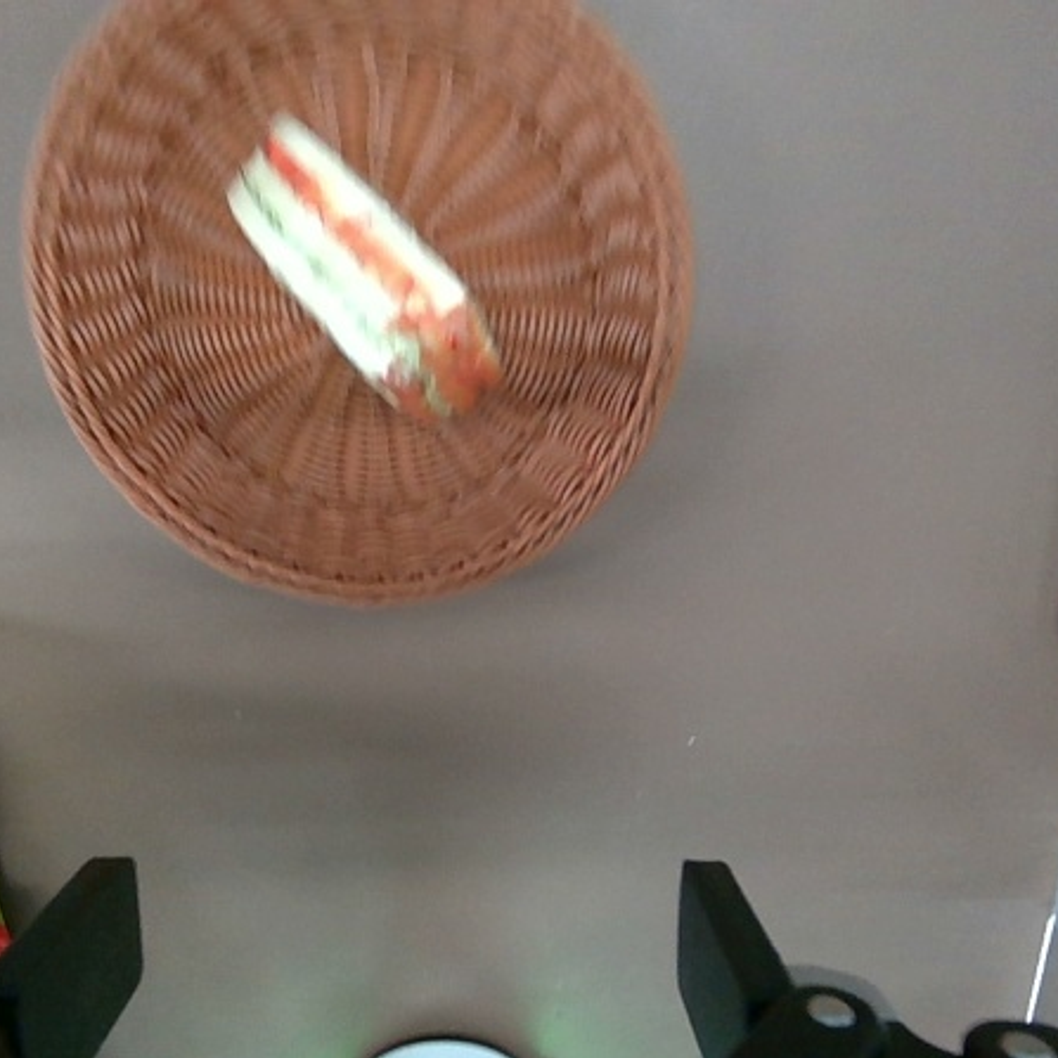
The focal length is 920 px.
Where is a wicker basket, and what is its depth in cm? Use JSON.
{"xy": [150, 453], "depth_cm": 44.7}
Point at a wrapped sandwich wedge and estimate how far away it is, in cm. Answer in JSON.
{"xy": [365, 266], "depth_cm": 36.2}
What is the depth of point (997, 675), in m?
0.546
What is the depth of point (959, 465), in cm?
49.5
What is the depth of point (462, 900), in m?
0.609
